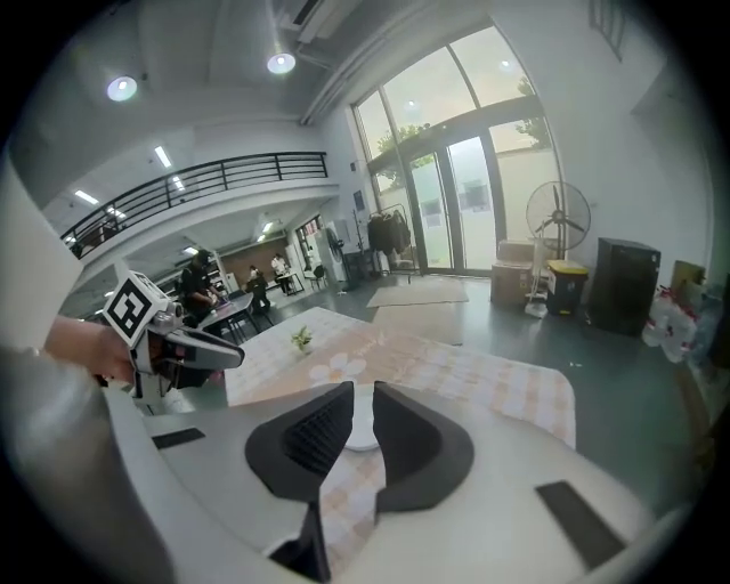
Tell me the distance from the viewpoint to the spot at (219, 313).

1.56 m.

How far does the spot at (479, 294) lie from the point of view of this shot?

2.22 m.

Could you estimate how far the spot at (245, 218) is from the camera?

3.32 m.

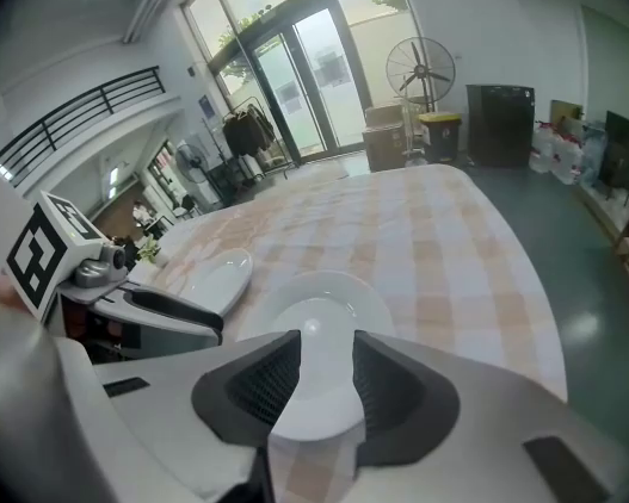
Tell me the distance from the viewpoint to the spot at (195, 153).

3.09 m.

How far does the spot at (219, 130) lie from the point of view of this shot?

2.77 m.

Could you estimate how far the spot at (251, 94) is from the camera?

2.45 m.

